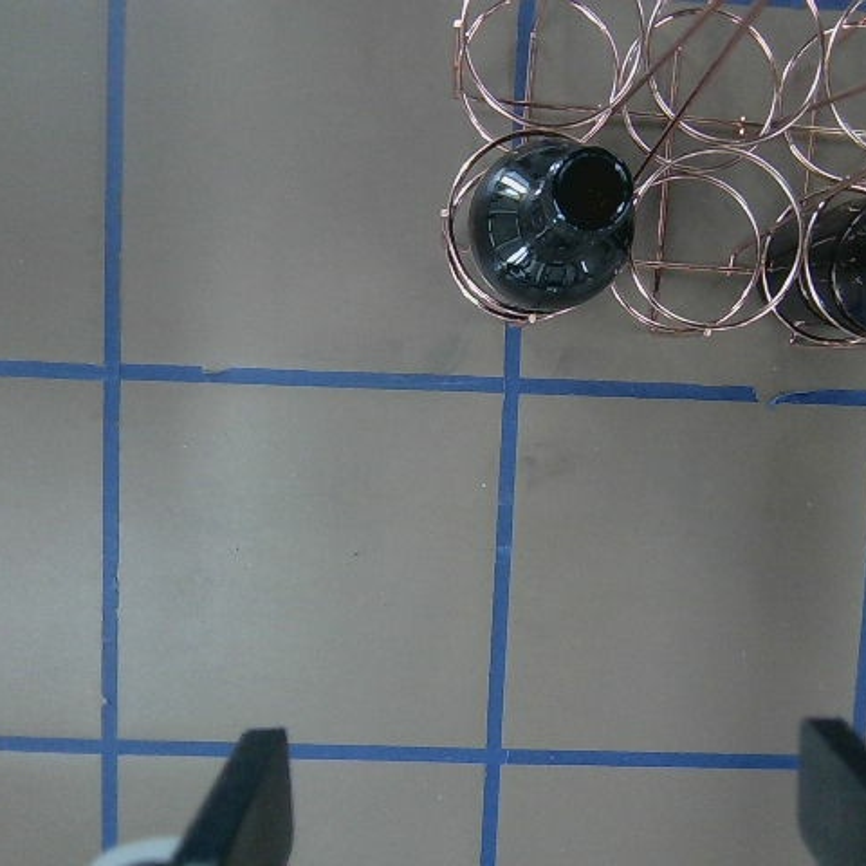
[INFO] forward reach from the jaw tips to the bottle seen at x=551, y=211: 12 centimeters
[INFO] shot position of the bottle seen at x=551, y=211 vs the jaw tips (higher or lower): higher
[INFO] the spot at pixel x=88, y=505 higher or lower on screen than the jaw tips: higher
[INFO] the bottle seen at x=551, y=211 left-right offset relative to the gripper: 1 centimeter right
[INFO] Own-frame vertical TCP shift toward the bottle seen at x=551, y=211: up
